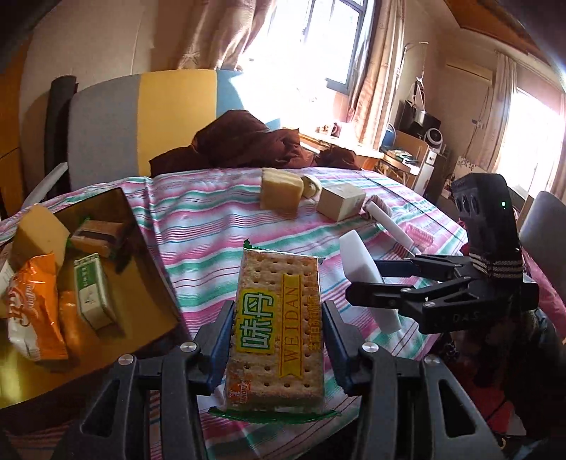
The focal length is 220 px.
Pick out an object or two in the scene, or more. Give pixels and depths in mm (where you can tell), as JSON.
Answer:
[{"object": "green-and-white carton", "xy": [92, 294]}, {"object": "cracker pack", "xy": [278, 333], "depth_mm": 102}, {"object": "brown bar", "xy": [97, 239], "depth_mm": 195}, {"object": "pink roller", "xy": [419, 237], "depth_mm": 365}, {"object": "orange snack bag", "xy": [34, 304]}, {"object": "yellow block", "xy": [39, 234]}]

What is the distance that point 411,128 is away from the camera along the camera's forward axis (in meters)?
1.963

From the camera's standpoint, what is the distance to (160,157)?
0.585 m

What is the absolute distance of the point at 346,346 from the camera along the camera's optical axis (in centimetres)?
7.9

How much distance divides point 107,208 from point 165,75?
34.52 inches

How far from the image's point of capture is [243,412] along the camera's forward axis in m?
0.080

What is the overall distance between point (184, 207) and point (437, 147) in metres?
2.758

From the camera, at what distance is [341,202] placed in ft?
1.209

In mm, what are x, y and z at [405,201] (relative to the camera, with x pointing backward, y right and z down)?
(-596, 405, -145)

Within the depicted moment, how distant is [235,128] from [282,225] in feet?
1.180

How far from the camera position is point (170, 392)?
5.2 centimetres

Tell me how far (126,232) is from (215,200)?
7.18 inches

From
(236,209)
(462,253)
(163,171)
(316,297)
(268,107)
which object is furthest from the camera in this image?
(268,107)

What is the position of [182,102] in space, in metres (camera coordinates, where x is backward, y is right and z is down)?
(-0.759, -0.439, -0.662)

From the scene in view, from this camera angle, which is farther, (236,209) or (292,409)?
(236,209)

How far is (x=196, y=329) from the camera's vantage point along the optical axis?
0.170m

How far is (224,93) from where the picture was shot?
2.768ft

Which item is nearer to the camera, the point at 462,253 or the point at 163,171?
the point at 462,253
